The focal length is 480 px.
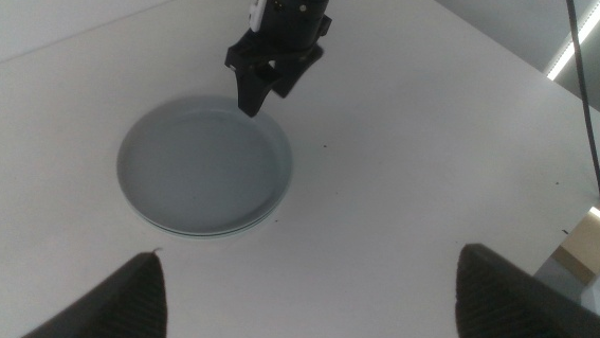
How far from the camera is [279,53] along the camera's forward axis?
0.438 m

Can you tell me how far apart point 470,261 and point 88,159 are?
0.509 meters

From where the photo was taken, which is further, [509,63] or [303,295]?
[509,63]

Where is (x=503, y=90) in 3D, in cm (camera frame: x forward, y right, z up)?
(67.3, 28.5, 11.0)

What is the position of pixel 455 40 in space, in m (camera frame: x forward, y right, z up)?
(0.729, 0.236, 0.195)

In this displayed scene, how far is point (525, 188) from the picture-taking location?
574 mm

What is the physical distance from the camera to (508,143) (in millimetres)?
614

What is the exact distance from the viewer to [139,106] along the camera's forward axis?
1.939 feet

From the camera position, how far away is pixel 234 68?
1.433ft

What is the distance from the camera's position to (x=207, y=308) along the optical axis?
44.9cm

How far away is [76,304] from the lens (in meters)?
0.091

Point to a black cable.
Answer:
[582,87]

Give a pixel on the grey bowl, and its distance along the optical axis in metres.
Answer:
(202, 166), 0.539 metres

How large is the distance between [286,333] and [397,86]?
368 mm

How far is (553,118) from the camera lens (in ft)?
2.133

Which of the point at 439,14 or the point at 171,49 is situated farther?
the point at 439,14

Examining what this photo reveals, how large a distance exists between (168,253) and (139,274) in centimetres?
39.3

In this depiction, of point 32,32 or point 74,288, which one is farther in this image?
point 32,32

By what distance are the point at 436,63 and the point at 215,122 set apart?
1.098 feet
